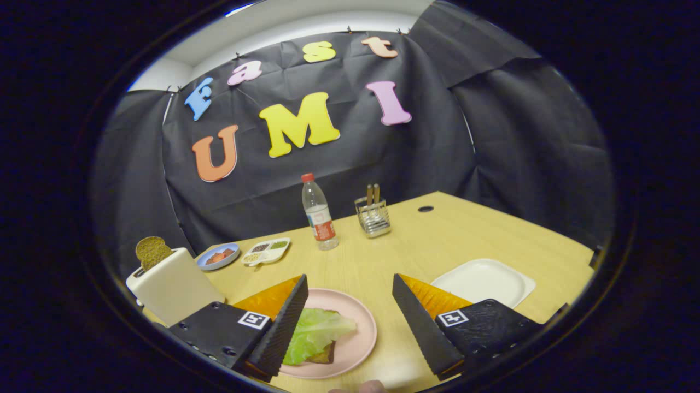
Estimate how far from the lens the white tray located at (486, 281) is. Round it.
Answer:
18 centimeters
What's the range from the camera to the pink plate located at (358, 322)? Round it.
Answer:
18 centimeters
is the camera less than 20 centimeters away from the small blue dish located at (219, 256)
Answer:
nope
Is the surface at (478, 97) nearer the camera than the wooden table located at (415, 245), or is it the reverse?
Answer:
the wooden table located at (415, 245)
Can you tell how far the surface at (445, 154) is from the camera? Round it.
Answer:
83 centimeters
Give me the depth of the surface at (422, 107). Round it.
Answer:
77 centimeters
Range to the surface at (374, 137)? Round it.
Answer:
79 centimeters
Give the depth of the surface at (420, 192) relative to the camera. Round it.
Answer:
88 centimeters
